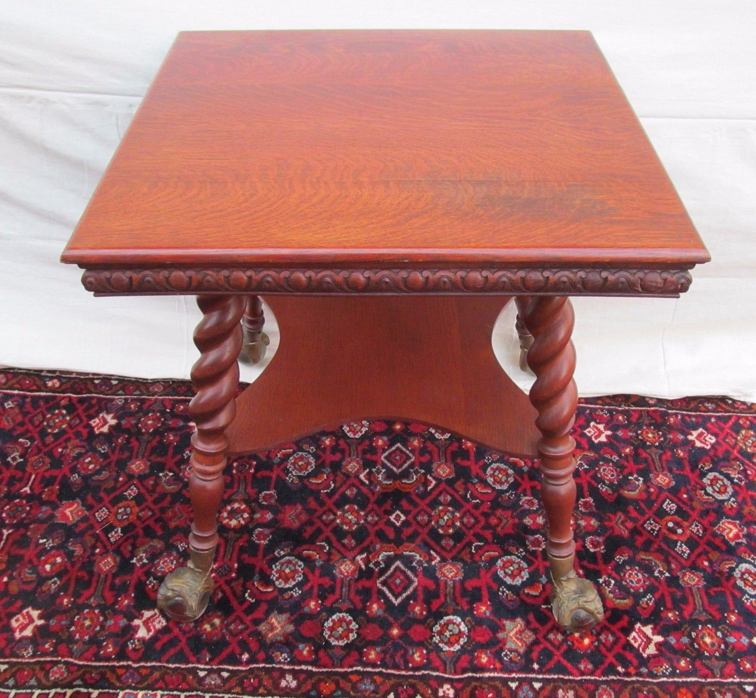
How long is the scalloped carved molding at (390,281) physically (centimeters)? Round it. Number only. 68
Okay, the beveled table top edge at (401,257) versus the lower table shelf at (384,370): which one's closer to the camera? beveled table top edge
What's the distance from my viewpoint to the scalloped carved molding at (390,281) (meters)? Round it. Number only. 1.17
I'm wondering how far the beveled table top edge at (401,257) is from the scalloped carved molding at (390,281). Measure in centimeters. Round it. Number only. 3
